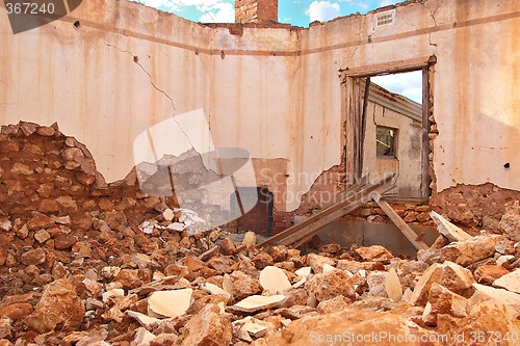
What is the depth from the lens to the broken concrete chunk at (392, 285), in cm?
292.8
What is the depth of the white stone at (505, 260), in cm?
305.1
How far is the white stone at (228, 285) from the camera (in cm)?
352.0
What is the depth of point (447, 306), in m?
2.125
